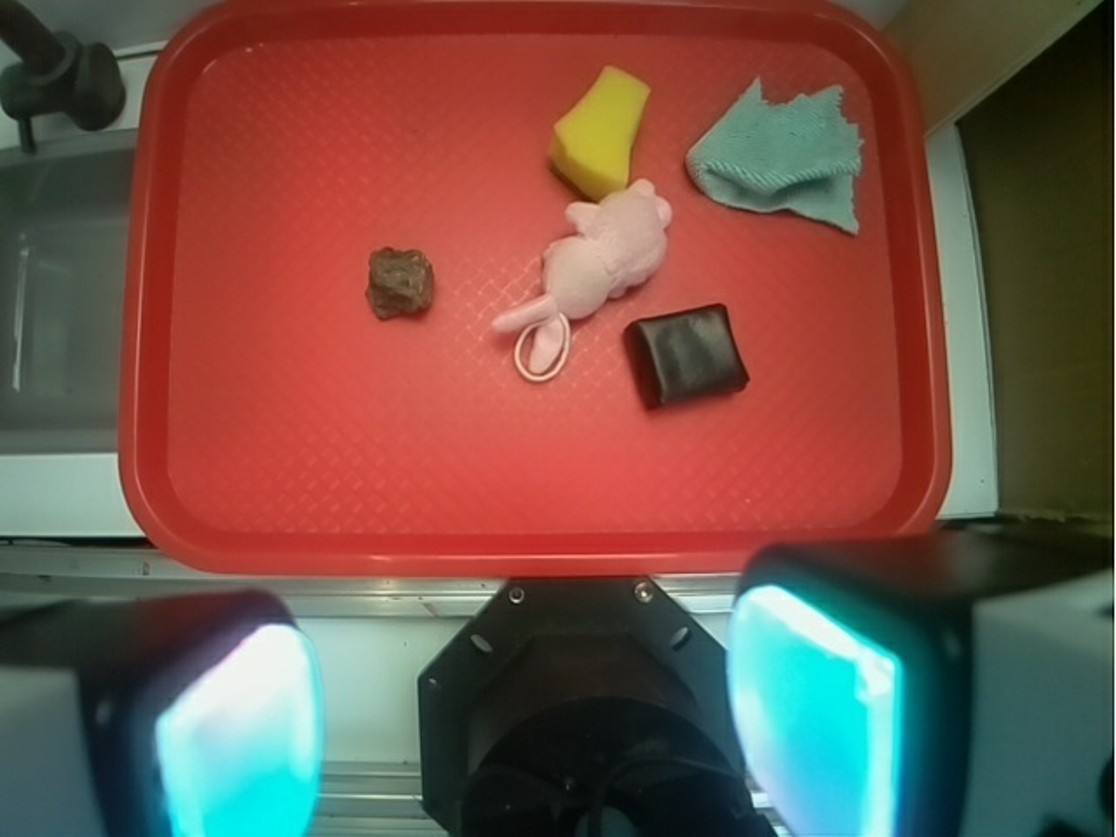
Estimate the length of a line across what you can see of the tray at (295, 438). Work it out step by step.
Actual size ≈ 42.4 cm
Edges: (128, 288), (937, 288)
Size in pixels = 937 - 128 = 809 px
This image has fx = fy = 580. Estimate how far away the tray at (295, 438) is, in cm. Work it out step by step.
Depth = focal length * actual size / size in pixels = 580 * 42.4 / 809 = 30.4 cm
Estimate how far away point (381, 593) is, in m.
0.30
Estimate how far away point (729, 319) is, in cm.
30.6
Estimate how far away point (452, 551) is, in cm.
28.5
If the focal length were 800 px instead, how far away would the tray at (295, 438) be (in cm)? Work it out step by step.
Depth = focal length * actual size / size in pixels = 800 * 42.4 / 809 = 41.9 cm
